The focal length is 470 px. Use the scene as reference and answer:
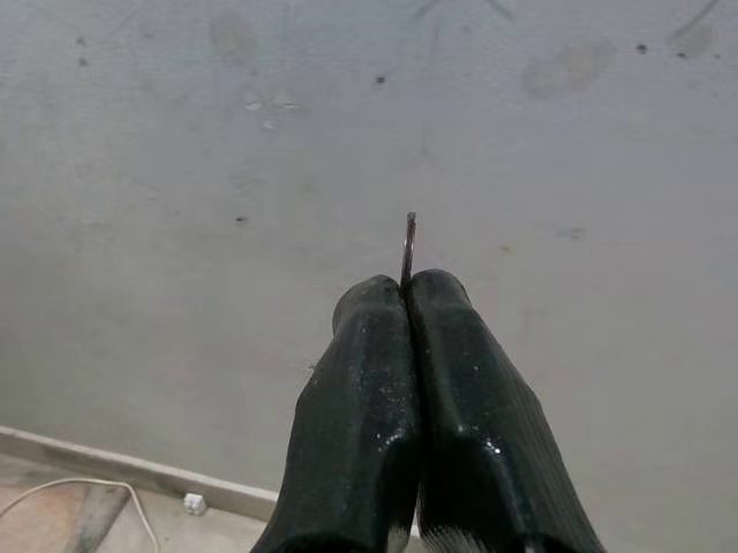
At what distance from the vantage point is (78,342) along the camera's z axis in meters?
0.867

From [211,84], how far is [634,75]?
0.457 meters

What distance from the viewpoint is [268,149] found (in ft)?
1.900

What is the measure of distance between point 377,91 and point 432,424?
500 mm

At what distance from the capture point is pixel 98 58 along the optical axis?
0.576 m

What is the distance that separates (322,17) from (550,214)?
32.6 centimetres

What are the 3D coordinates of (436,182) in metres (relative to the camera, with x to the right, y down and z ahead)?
(0.079, -0.103, 0.541)

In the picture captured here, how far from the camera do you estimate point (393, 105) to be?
1.684 feet

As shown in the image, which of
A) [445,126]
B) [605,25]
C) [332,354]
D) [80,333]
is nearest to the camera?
[332,354]

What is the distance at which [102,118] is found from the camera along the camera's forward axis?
2.026 ft

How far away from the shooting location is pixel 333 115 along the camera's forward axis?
0.536 meters

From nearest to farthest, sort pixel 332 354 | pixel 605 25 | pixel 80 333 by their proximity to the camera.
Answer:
pixel 332 354
pixel 605 25
pixel 80 333

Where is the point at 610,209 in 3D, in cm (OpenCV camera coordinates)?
(26.2, -6.8, 50.4)

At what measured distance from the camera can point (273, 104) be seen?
0.550 meters

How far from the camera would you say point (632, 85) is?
17.53 inches

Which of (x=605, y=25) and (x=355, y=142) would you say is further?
(x=355, y=142)

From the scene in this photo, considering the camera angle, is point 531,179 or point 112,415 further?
point 112,415

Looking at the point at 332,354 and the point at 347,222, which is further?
the point at 347,222

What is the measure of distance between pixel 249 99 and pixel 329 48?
4.59 inches

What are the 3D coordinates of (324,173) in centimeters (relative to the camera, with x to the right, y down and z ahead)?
(-5.3, -12.1, 57.4)

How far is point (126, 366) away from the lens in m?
0.861

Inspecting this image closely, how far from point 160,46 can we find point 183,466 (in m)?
0.783

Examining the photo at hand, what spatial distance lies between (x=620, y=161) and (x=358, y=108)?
284mm
